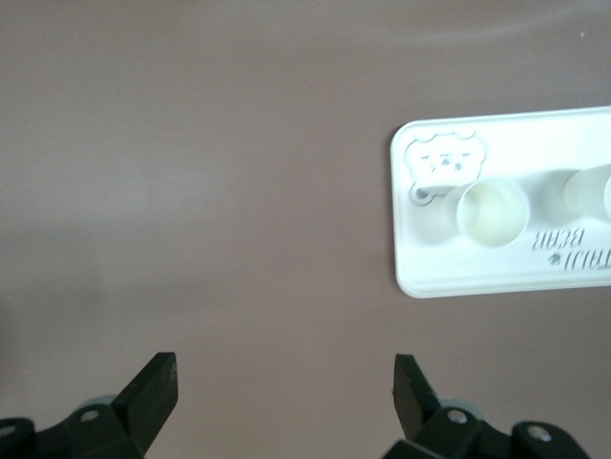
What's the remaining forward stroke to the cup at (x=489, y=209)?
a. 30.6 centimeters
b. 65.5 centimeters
a
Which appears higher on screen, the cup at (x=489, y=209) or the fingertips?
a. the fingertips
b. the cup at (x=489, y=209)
b
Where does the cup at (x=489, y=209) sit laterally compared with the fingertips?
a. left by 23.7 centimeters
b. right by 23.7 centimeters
b
